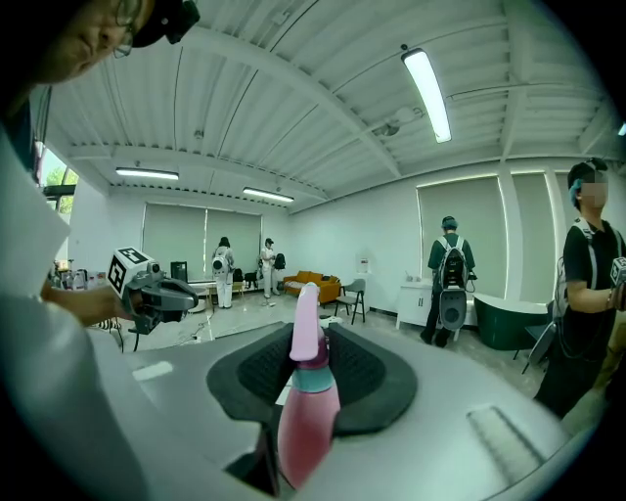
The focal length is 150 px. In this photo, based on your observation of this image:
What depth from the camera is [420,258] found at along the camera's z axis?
2.449 metres

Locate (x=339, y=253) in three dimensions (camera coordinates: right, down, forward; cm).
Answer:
(70.8, 9.3, 382.9)

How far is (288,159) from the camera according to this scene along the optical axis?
242.1 centimetres

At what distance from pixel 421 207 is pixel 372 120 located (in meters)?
1.881

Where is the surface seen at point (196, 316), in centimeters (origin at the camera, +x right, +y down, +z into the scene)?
(-239.0, 135.6, 242.2)

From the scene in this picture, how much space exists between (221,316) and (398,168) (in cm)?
455.9

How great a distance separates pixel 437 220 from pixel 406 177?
1.085 metres

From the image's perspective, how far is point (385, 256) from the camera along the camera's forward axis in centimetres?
293.4

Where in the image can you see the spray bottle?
[307, 420]

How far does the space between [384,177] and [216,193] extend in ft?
14.243

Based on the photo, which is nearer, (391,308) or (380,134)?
(380,134)

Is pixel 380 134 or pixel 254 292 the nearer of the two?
pixel 380 134

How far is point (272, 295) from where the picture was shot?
4502 millimetres

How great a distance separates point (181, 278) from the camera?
2819 millimetres

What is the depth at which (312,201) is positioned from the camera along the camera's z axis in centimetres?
440.1

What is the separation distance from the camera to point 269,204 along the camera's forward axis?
194.16 inches

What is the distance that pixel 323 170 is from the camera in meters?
2.804

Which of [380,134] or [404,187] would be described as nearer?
[380,134]
